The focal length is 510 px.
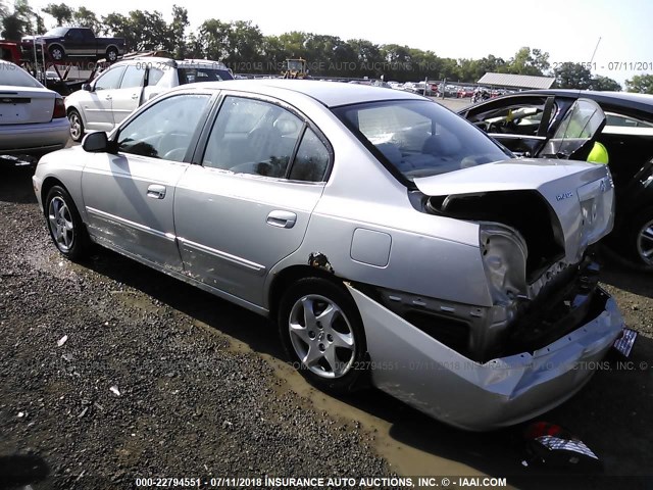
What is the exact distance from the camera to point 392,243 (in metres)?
2.35

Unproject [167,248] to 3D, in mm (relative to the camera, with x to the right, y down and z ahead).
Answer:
(-1111, 25, 3570)

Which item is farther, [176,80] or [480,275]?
[176,80]

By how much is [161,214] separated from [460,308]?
2220 millimetres

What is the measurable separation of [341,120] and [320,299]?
98 cm

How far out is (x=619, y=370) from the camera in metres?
3.19

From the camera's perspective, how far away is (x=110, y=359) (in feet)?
10.3

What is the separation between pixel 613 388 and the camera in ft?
9.82

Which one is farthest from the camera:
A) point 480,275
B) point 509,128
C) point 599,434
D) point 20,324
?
point 509,128

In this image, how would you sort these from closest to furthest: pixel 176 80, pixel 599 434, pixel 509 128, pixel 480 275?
pixel 480 275
pixel 599 434
pixel 509 128
pixel 176 80

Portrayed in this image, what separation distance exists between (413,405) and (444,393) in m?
0.22

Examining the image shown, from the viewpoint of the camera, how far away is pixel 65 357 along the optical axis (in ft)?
10.3

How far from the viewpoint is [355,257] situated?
2.47 m

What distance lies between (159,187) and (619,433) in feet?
10.2

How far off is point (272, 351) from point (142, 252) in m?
1.31

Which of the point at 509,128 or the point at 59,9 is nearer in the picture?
the point at 509,128

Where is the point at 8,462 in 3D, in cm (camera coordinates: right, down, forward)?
(-144, 99, 231)

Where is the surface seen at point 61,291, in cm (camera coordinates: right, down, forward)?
(-212, 37, 407)

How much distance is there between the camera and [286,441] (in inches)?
98.4

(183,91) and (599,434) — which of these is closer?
(599,434)

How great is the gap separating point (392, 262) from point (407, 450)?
3.05 feet

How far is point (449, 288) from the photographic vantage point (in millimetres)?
2199

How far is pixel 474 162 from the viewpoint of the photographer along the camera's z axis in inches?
117
